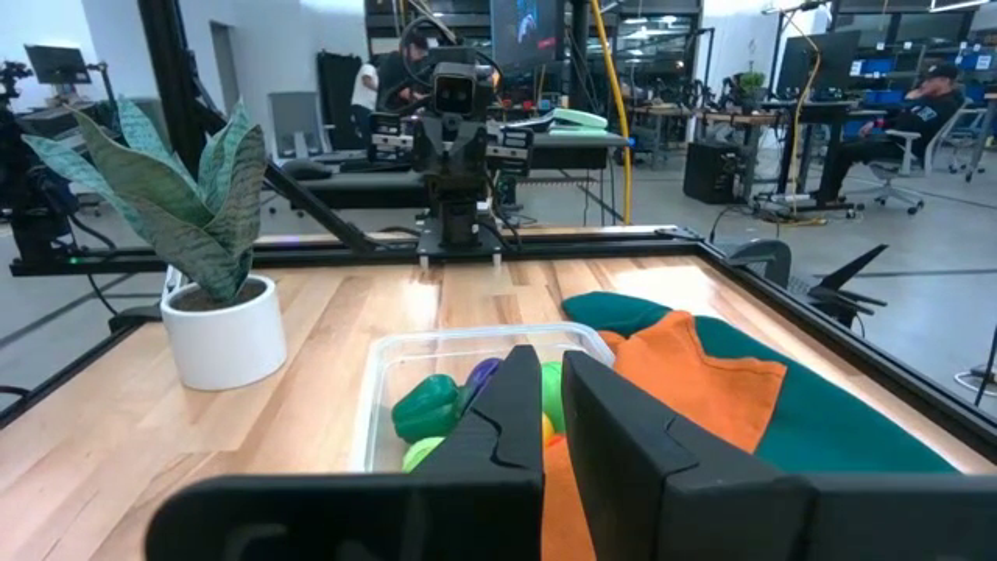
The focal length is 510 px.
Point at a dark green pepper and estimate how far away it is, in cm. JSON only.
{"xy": [424, 413], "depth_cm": 34.7}
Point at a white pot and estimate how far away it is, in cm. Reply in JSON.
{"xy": [226, 342], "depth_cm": 43.1}
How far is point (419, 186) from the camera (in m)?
1.046
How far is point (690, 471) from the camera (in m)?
0.059
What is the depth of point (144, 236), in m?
0.371
